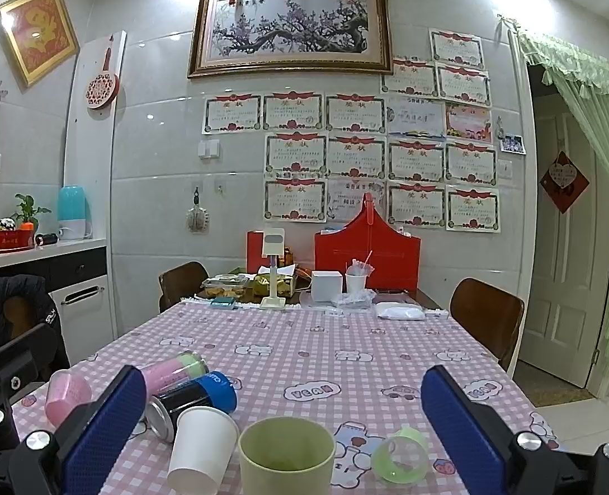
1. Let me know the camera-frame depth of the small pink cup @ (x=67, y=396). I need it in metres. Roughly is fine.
0.34m
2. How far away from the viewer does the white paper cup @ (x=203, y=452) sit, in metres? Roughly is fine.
0.29m
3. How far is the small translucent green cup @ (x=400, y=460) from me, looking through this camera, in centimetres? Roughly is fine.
34cm
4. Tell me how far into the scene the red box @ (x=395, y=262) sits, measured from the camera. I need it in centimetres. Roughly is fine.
131cm
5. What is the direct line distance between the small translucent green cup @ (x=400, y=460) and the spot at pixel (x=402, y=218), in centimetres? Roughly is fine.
127cm
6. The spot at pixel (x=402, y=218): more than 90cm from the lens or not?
yes
